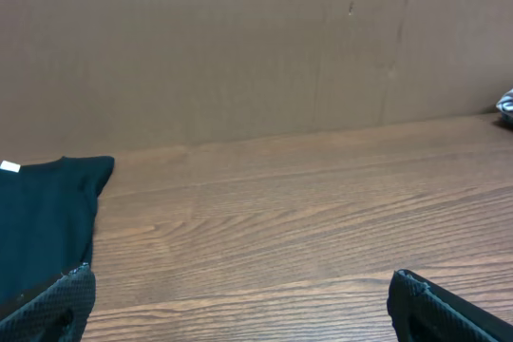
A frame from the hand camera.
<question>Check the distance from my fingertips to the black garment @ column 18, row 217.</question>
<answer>16 in</answer>
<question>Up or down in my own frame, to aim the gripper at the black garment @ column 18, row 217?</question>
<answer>down</answer>
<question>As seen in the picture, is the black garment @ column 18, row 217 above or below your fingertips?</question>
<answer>above</answer>
